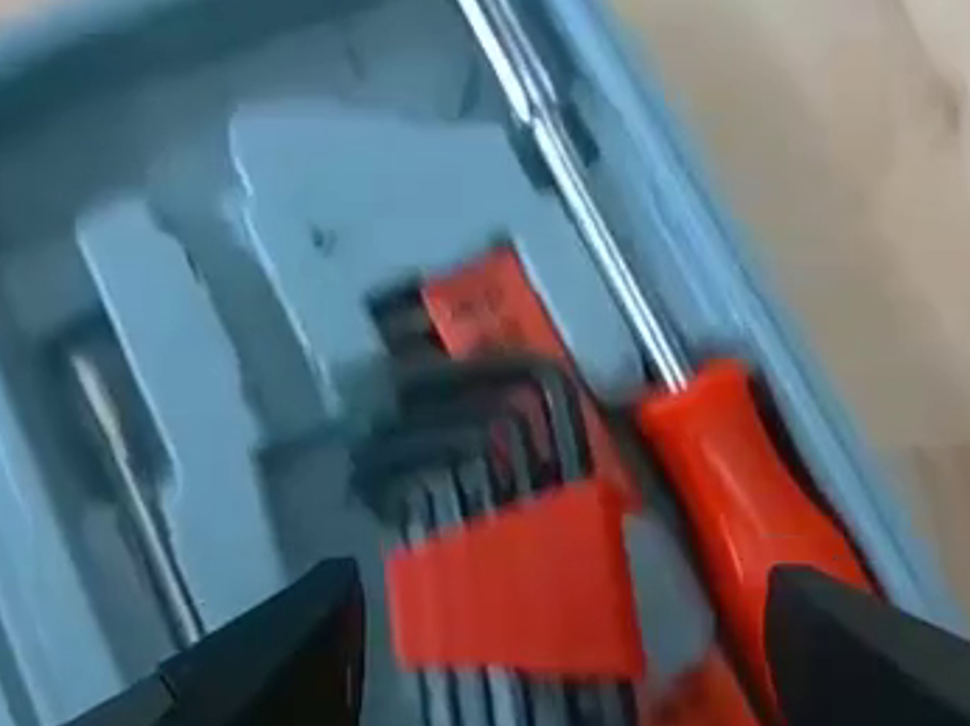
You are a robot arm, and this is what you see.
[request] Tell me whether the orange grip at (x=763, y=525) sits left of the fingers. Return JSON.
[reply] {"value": false}
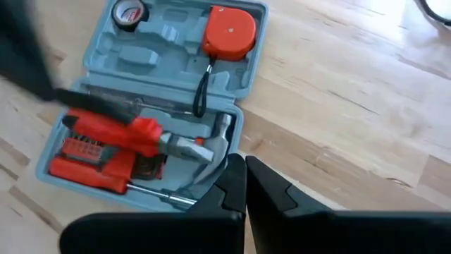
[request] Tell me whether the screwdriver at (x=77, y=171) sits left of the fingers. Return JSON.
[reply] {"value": true}
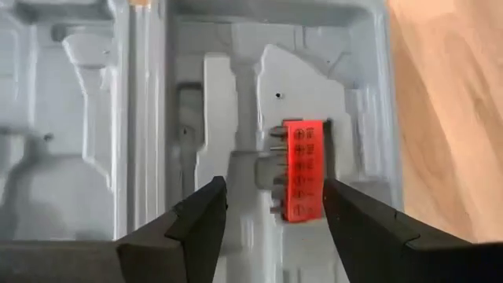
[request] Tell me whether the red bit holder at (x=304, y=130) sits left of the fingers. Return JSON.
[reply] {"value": false}
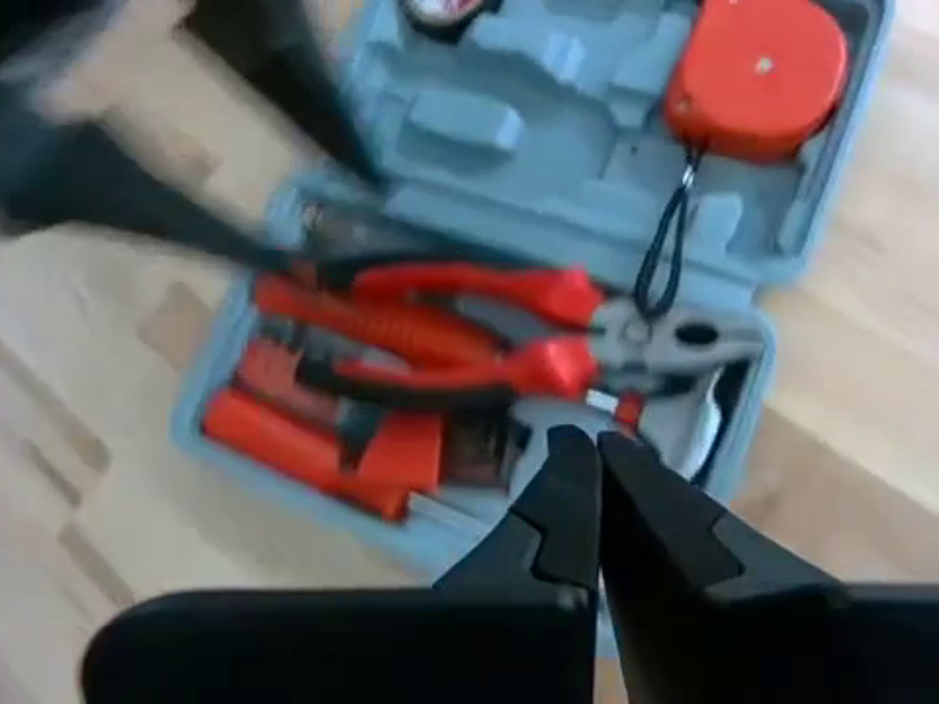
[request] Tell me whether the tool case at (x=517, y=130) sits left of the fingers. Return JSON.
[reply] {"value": true}
